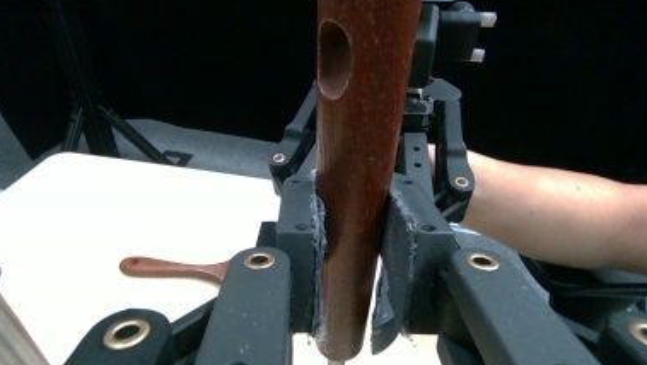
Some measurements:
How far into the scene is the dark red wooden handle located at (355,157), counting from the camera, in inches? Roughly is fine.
about 3 in
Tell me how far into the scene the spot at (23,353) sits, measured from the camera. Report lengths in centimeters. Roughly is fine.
about 13 cm
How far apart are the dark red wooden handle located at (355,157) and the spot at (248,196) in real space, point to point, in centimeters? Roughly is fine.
about 48 cm
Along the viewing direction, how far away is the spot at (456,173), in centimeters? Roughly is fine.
about 15 cm
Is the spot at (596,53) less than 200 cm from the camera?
yep
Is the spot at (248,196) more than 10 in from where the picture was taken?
yep
